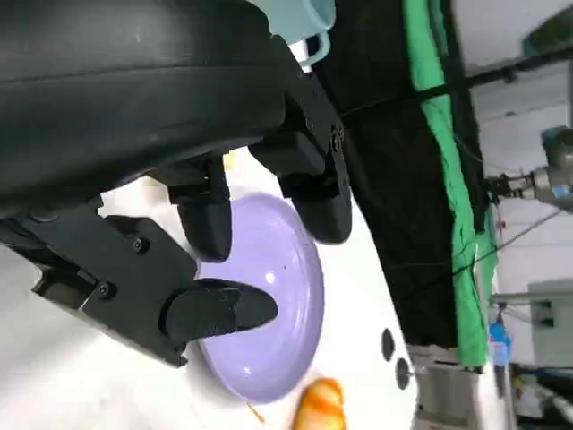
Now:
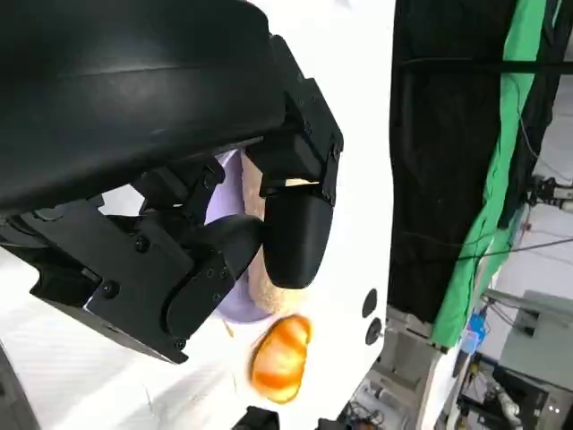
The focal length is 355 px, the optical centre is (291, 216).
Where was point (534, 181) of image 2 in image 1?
[489, 181]
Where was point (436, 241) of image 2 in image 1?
[426, 264]
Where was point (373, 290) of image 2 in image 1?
[386, 330]
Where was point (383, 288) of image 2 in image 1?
[395, 326]
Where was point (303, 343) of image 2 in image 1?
[337, 405]
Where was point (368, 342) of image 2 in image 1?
[401, 387]
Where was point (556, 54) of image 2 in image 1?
[456, 73]
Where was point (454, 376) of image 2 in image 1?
[501, 397]
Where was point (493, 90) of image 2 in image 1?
[420, 117]
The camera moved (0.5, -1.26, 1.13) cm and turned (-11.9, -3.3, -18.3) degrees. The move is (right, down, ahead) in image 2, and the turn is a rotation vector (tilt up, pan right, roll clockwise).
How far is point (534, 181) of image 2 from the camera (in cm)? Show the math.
Same point in image 1: (489, 181)
Lens distortion: small
With the camera's turn undone = (489, 181) rotated by (11.9, 3.3, 18.3) degrees = (535, 175)
Disparity in y = 175 - 181 = -6 px, too small to triangulate
Depth by eye ≈ 113.0 cm
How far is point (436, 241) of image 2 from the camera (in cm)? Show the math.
Same point in image 1: (426, 264)
Lens distortion: small
With the camera's turn undone = (426, 264) rotated by (11.9, 3.3, 18.3) degrees = (436, 235)
Disparity in y = 235 - 241 = -6 px, too small to triangulate
Depth by eye ≈ 87.4 cm
